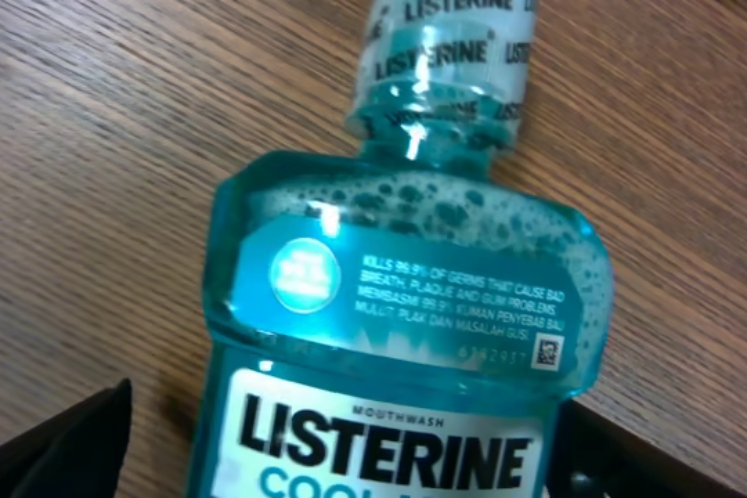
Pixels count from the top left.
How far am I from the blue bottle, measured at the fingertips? approximately 4.0 centimetres
